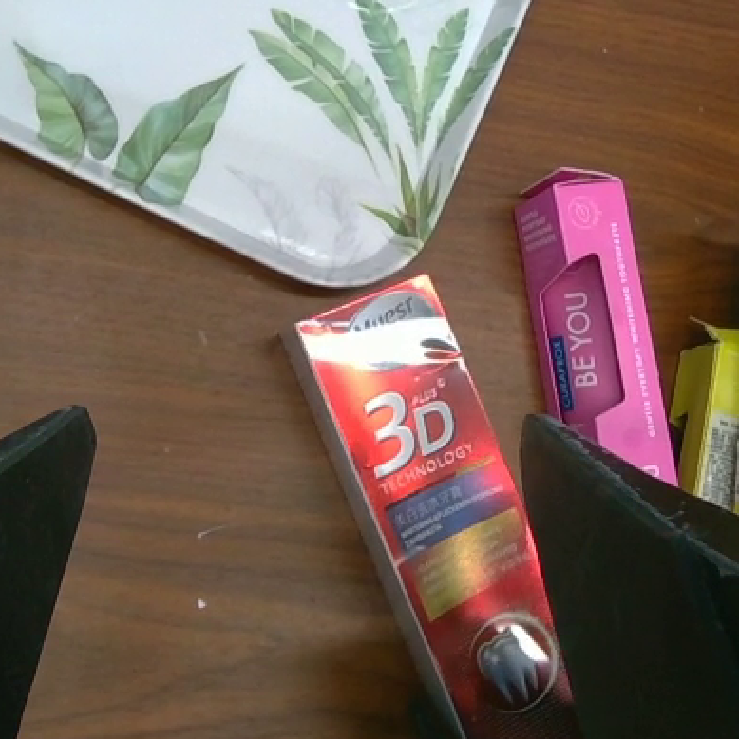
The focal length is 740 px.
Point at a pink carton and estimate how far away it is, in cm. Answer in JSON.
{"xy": [574, 232], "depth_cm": 30.1}
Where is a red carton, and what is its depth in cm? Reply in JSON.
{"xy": [435, 504], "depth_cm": 27.1}
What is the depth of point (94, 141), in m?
0.295
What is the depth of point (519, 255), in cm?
33.5
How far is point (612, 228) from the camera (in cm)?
30.4
